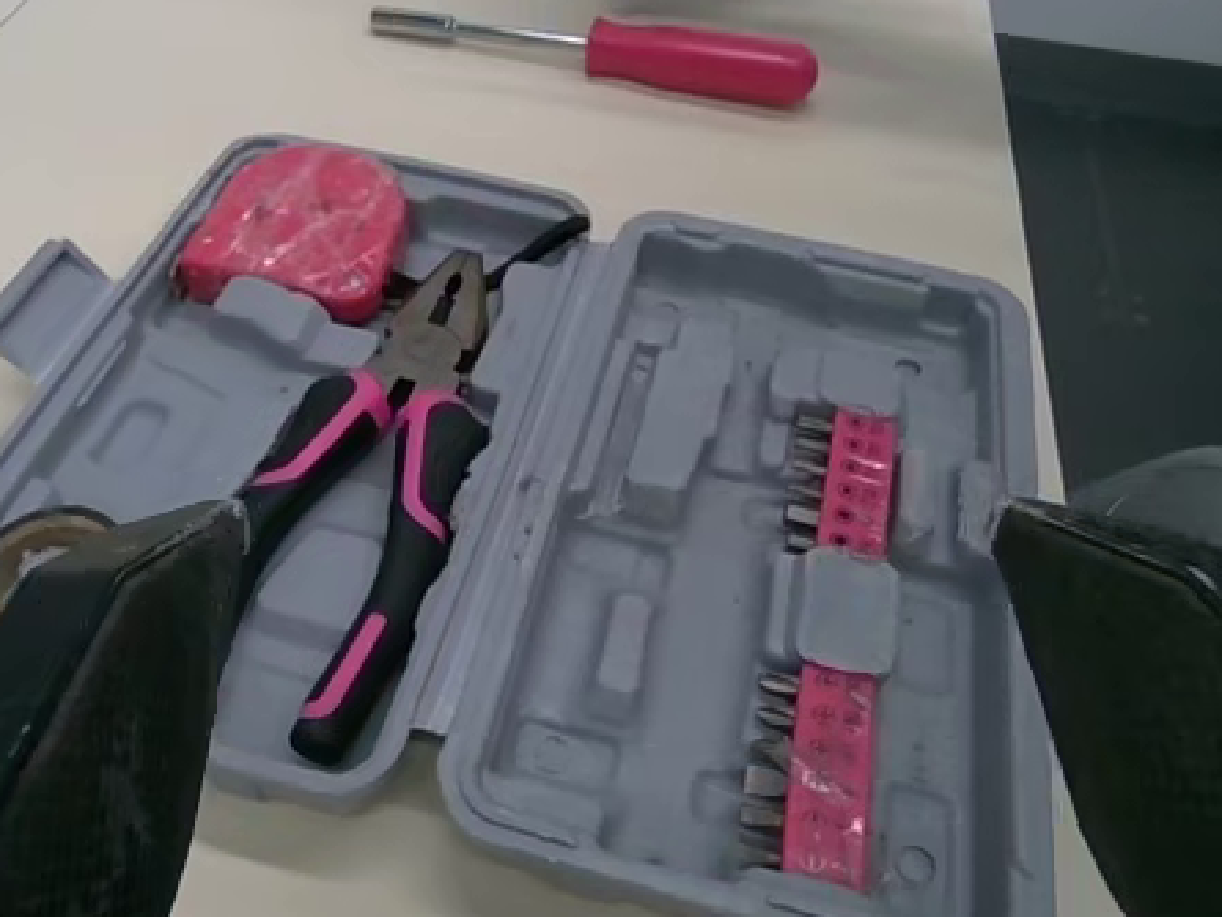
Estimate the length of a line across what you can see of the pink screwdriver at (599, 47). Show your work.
Actual span ≈ 18.3 cm
Edge pixels: (371, 15), (817, 79)
Span in pixels = √((817 − 371)² + (79 − 15)²) = 451 px
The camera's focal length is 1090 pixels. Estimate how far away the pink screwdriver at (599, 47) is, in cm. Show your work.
Distance from the camera = focal length × actual span ÷ span in pixels = 1090 × 18.3 ÷ 451 = 44.2 cm
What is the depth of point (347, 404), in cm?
27.0
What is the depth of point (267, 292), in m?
0.30
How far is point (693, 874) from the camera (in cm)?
21.2
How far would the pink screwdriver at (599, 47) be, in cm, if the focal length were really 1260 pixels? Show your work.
Distance from the camera = focal length × actual span ÷ span in pixels = 1260 × 18.3 ÷ 451 = 51.1 cm
